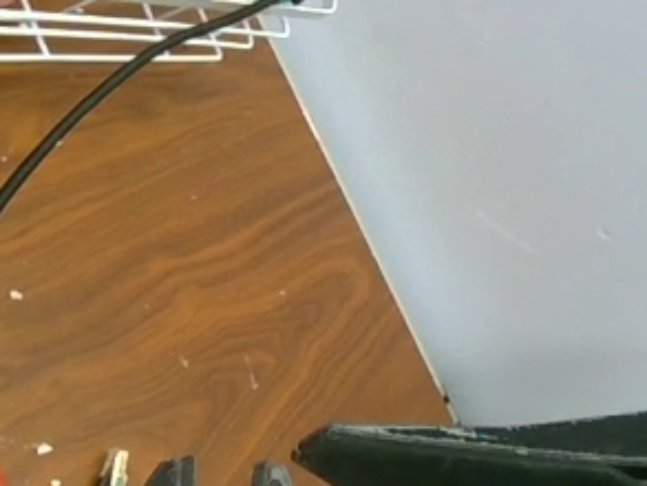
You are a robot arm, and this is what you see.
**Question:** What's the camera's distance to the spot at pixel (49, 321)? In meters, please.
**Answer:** ~0.461 meters

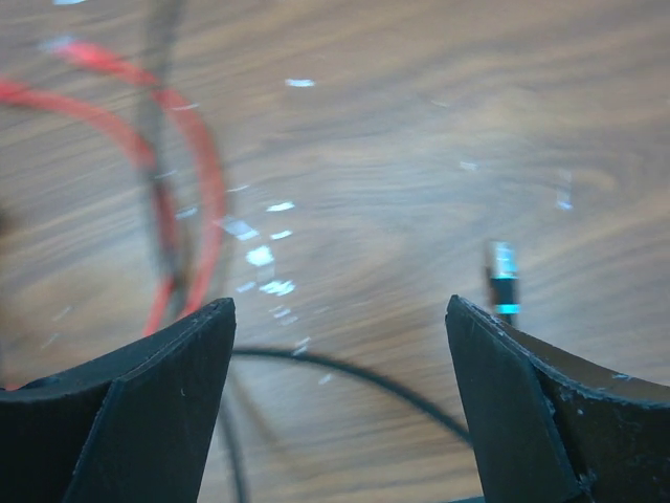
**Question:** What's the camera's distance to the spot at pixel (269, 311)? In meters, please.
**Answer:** ~0.272 meters

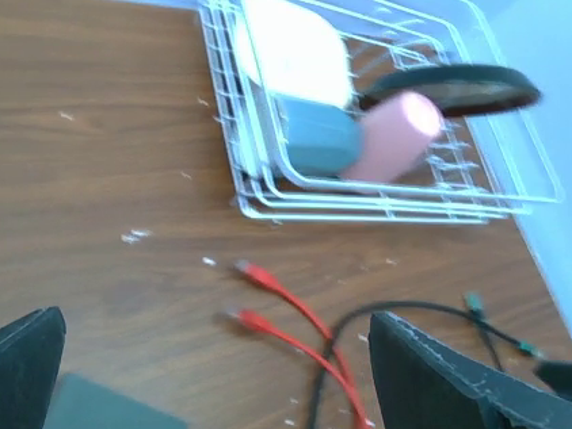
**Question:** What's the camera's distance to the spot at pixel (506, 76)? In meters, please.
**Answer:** ~0.556 meters

